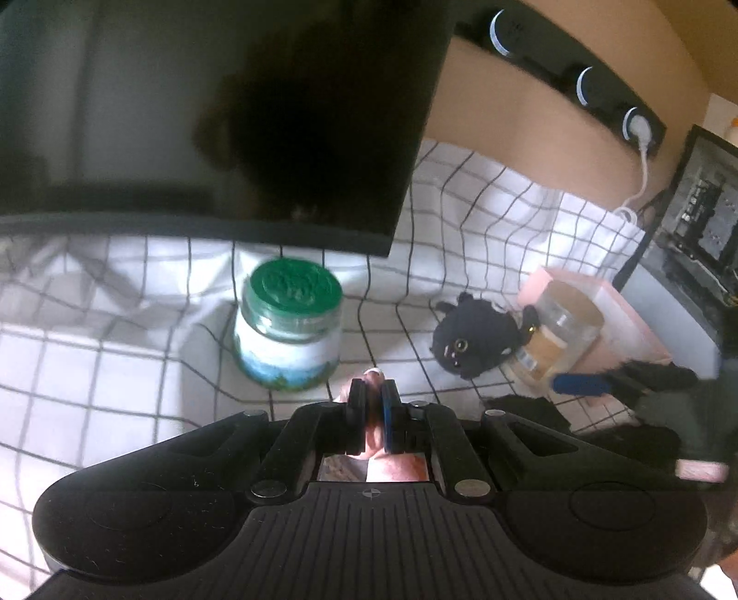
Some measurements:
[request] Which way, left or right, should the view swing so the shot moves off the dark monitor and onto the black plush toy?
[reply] Right.
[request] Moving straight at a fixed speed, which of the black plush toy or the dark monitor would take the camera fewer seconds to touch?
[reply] The dark monitor.
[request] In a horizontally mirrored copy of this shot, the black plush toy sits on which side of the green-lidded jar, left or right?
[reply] Left.
